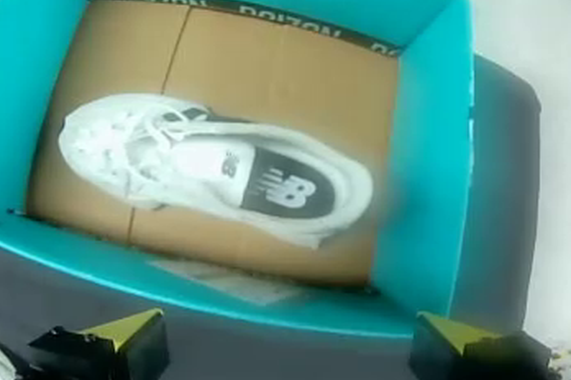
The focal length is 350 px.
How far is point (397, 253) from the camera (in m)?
0.312
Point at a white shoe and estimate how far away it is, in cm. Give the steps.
Location: (153, 151)
Opposite edges: (204, 212), (226, 119)
Span in the image = √((226 - 204)² + (212 - 119)²) = 96 px
Actual span ≈ 7.3 cm
Depth = focal length × actual span / span in the image = 350 × 7.3 / 96 = 26.6 cm
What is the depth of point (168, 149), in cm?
25.6
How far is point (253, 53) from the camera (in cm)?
35.7
